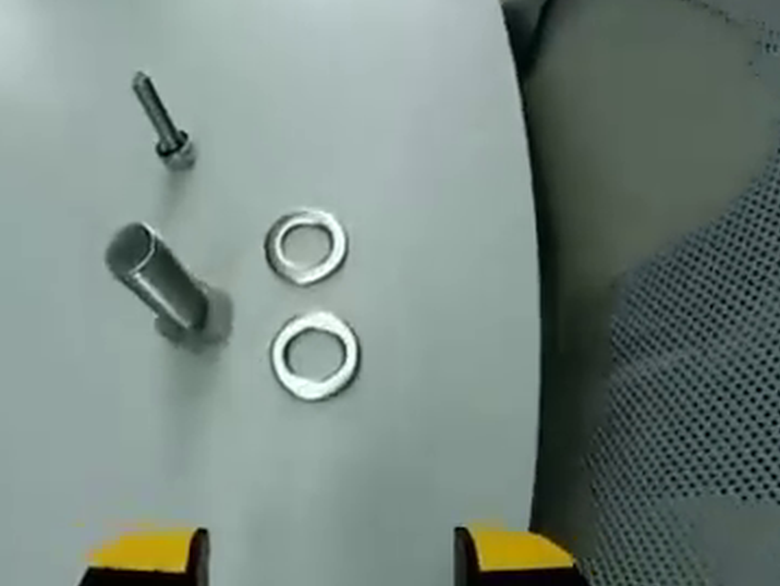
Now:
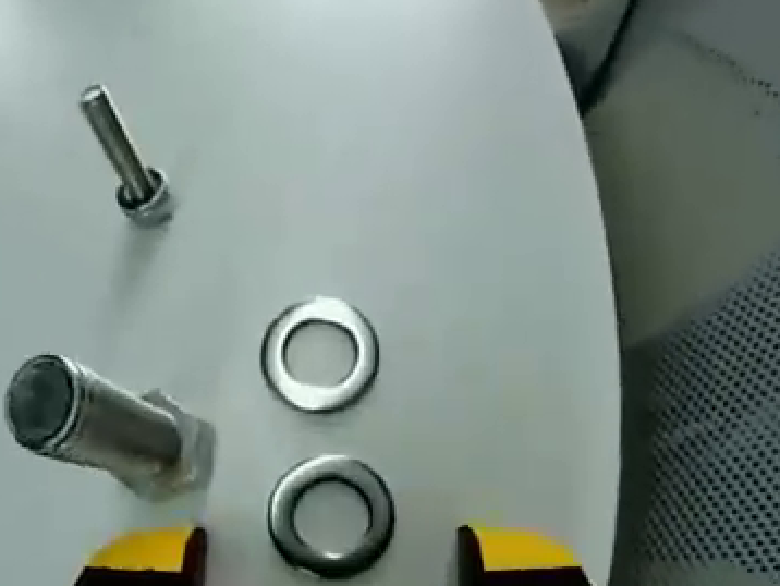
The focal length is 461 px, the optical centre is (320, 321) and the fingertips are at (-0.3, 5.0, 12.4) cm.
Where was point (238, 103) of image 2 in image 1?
[240, 76]
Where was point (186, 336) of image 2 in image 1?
[211, 241]
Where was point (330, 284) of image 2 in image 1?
[314, 199]
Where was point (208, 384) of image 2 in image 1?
[227, 269]
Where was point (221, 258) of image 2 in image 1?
[235, 187]
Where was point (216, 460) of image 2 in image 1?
[234, 317]
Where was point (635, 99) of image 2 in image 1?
[564, 59]
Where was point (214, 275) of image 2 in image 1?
[230, 199]
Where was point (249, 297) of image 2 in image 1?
[258, 211]
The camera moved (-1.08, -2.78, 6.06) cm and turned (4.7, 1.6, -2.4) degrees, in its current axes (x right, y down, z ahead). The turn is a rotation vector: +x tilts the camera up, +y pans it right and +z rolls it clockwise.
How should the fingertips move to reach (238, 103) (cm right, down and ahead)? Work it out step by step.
Same point in image 1: (240, 76)
Lens distortion: too large to triangulate
Depth ≈ 19.0 cm
Right of the camera ≈ -3.7 cm
Down from the camera ≈ -9.9 cm
Offset = (right, down, depth) - fingertips = (-3.7, -9.9, 19.0) - (-0.3, 5.0, 12.4) = (-3.4, -14.9, 6.6) cm
Between the fingers? no
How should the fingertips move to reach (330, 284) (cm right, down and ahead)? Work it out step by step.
Same point in image 1: (314, 199)
Lens distortion: too large to triangulate
Depth ≈ 15.5 cm
Right of the camera = (x - centre x) × depth / focal length = (330 - 320) × 15.5 / 461 = 0.3 cm
Down from the camera = (y - centre y) × depth / focal length = (284 - 321) × 15.5 / 461 = -1.2 cm
Offset = (right, down, depth) - fingertips = (0.3, -1.2, 15.5) - (-0.3, 5.0, 12.4) = (0.6, -6.2, 3.1) cm
Between the fingers? no
